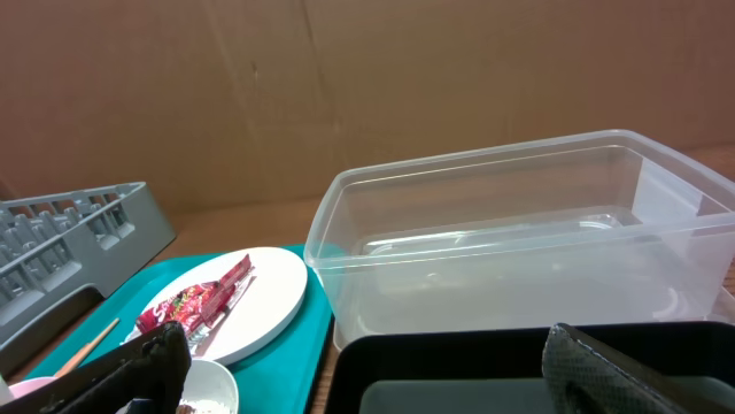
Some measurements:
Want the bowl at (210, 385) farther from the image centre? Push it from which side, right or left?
right

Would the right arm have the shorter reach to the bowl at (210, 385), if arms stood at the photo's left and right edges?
no

